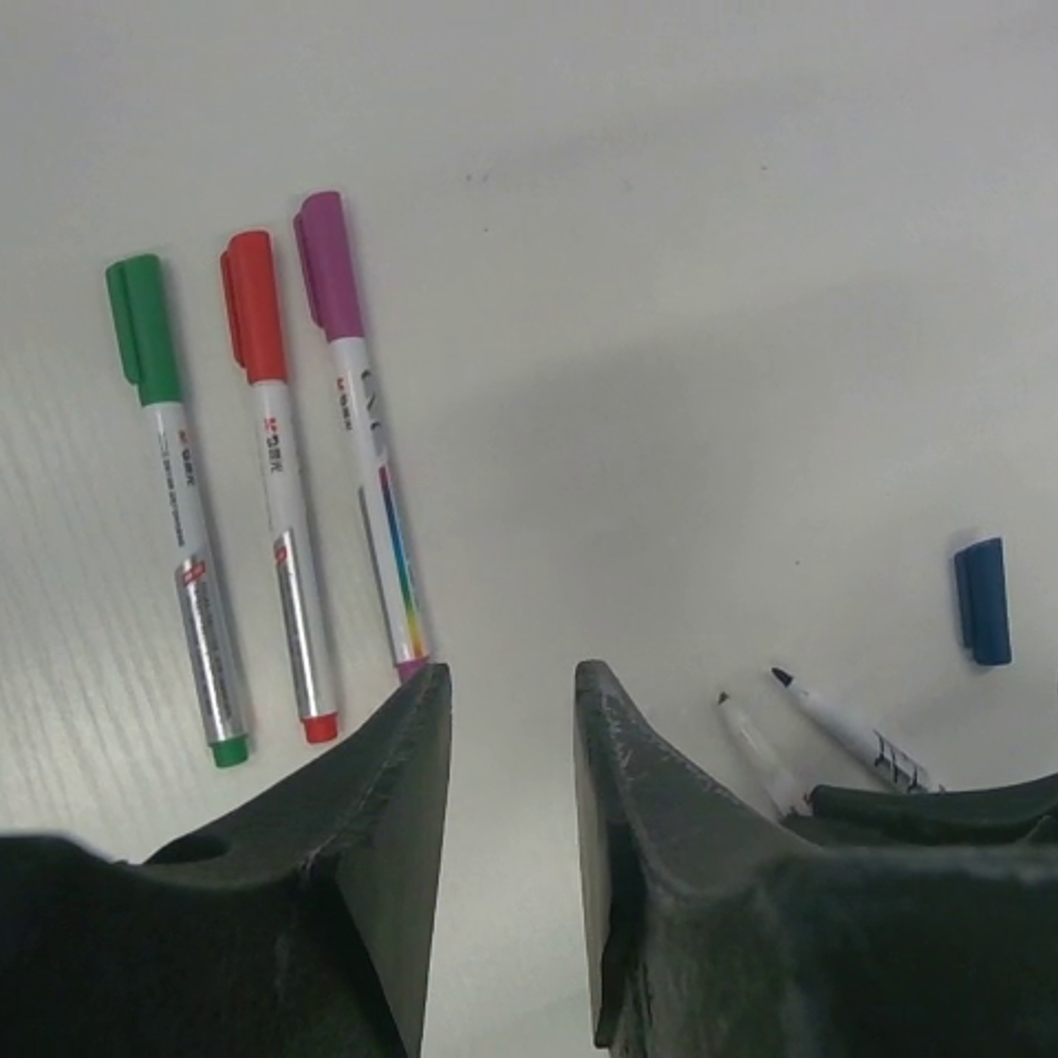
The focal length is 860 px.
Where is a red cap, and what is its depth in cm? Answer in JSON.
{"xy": [254, 305], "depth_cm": 23.4}
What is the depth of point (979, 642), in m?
0.282
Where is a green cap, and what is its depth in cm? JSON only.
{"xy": [139, 327], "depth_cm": 22.6}
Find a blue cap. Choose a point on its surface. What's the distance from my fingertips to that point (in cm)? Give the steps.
Where the fingertips would meet: pixel (512, 681), depth ≈ 14.8 cm
Blue cap: pixel (981, 600), depth ≈ 28.0 cm
Ahead = object depth - fingertip depth = 28.0 - 14.8 = 13.2 cm
Right of the fingertips ≈ 14.7 cm
Down from the fingertips ≈ -0.4 cm
Distance = √(ahead² + right² + down²) = √(13.2² + 14.7² + (-0.4)²) = 19.8 cm
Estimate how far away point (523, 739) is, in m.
0.253
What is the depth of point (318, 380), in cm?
24.5
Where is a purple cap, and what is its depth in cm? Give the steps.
Position in the image: (327, 263)
Edge pixels: (315, 195), (340, 338)
Span in pixels = √((340 - 315)² + (338 - 195)²) = 145 px
Physical span ≈ 4.1 cm
Distance = focal length · physical span / span in pixels = 860 · 4.1 / 145 = 24.3 cm
